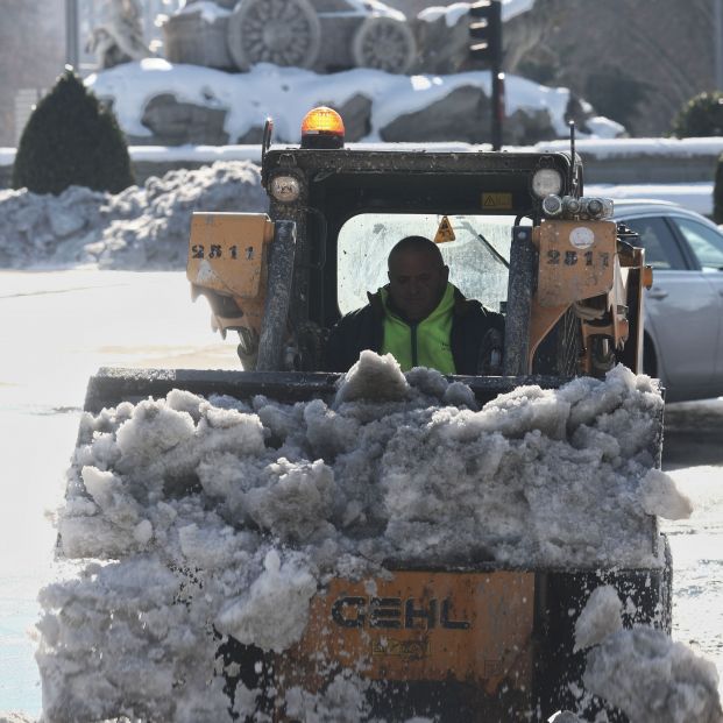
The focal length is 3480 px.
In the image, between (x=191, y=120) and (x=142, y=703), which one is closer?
(x=142, y=703)

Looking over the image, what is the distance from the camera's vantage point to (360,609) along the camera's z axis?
8.37 metres

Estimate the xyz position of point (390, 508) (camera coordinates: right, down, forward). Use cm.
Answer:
(7, 34, 814)

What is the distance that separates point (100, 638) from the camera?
809cm

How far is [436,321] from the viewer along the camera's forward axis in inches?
477

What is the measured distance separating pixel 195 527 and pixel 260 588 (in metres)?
0.26

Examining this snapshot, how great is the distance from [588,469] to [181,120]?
70.3m

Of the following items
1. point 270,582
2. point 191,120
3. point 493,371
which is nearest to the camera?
point 270,582

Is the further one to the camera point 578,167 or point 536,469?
point 578,167

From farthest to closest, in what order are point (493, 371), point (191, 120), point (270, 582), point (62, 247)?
point (191, 120) → point (62, 247) → point (493, 371) → point (270, 582)

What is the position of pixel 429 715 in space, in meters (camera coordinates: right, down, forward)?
(0.17, 0.87, 8.52)

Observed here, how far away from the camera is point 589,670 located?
8.23 meters

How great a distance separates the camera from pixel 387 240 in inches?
537

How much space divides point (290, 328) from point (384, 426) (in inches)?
162

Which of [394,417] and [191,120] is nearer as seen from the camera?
[394,417]

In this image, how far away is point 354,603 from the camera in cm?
836

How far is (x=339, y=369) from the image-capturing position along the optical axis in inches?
484

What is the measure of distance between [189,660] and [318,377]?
4.01 ft

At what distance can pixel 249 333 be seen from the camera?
12.1 metres

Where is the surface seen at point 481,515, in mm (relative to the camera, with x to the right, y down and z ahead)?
(280, 359, 8125)

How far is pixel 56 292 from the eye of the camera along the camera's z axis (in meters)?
42.9

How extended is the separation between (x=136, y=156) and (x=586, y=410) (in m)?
63.4

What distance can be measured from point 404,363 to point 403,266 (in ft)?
1.22
